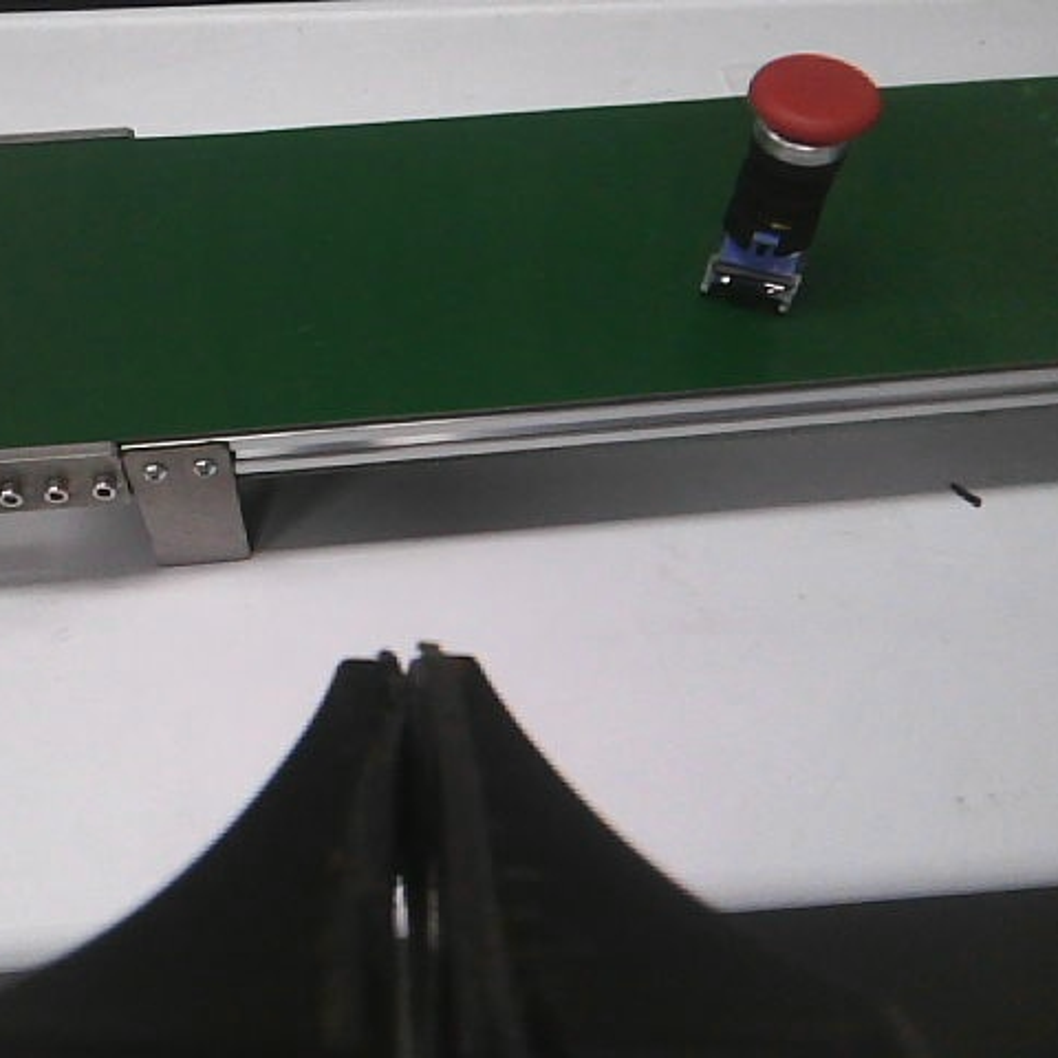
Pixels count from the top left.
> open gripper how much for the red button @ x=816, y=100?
3.7cm
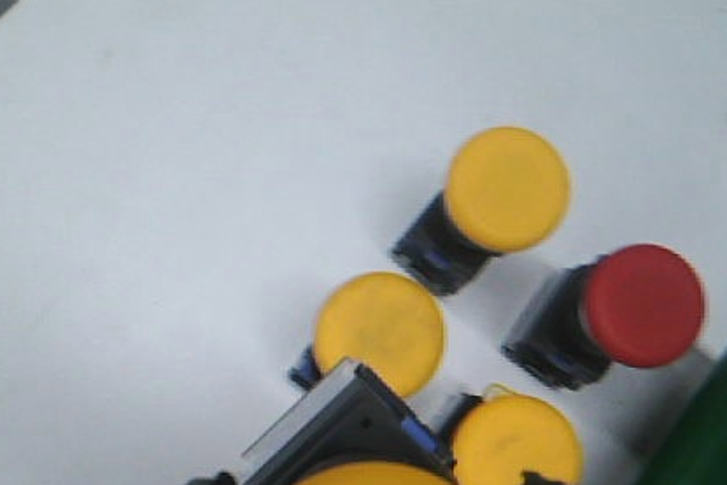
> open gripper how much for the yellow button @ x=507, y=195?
3.8cm
